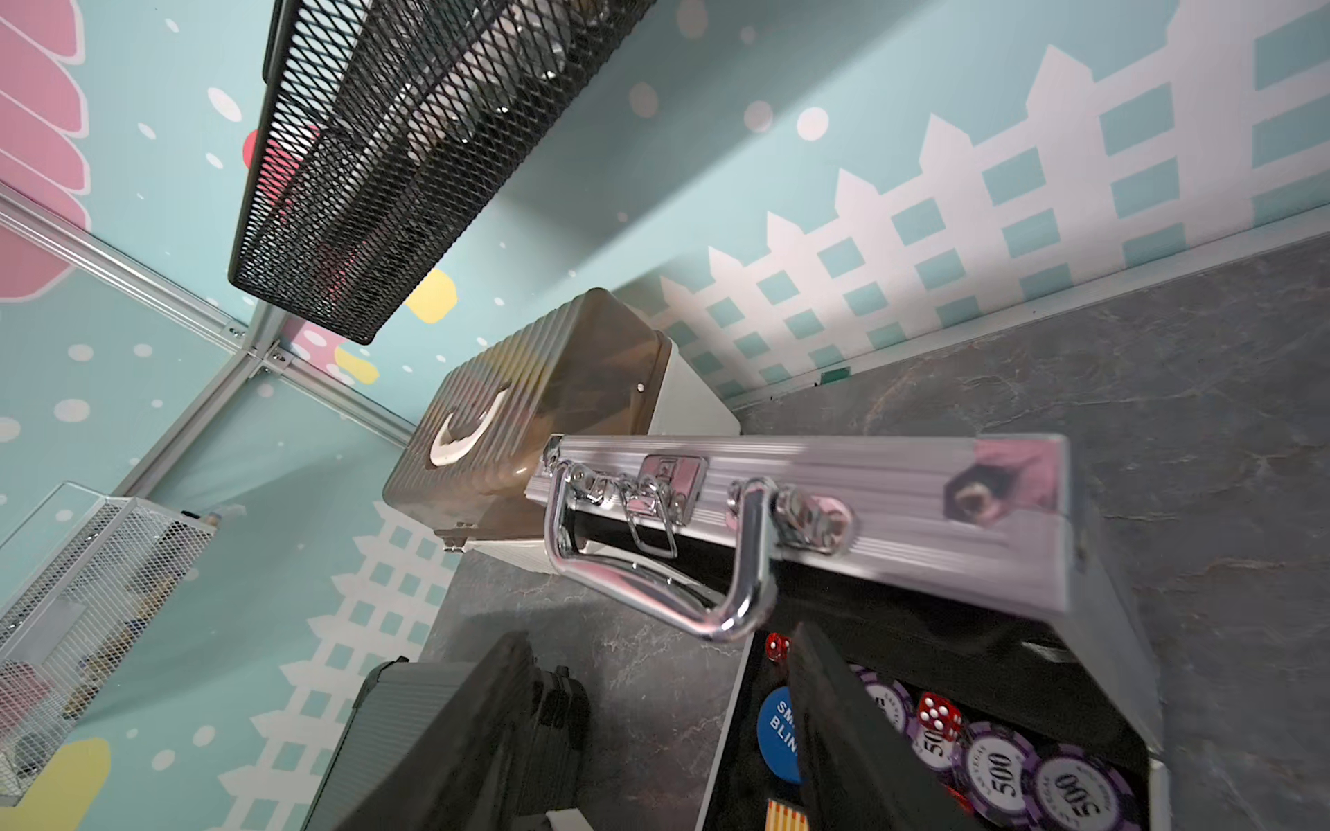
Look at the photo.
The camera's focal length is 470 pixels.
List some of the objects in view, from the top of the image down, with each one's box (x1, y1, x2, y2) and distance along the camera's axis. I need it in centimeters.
1. black mesh basket: [229, 0, 652, 343]; 19.5 cm
2. gray case: [526, 435, 1168, 831]; 13.9 cm
3. blue poker chip: [757, 686, 801, 785]; 30.3 cm
4. red dice: [917, 692, 964, 742]; 25.3 cm
5. purple poker chip: [952, 722, 1036, 828]; 23.0 cm
6. purple poker chip: [1021, 744, 1140, 831]; 20.9 cm

